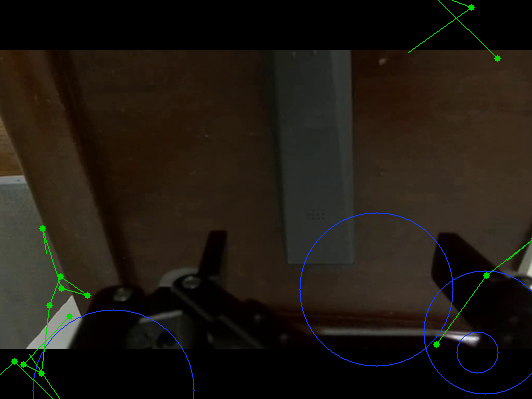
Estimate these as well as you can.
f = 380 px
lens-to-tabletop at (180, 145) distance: 25 cm
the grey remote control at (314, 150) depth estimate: 21 cm
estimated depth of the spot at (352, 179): 24 cm
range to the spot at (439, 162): 23 cm
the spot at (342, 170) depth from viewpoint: 22 cm
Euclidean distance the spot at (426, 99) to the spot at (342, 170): 6 cm
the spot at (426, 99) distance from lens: 21 cm
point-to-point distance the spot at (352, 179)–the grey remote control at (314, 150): 5 cm
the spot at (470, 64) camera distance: 20 cm
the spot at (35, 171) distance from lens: 24 cm
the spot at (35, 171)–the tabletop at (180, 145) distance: 9 cm
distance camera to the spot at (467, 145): 22 cm
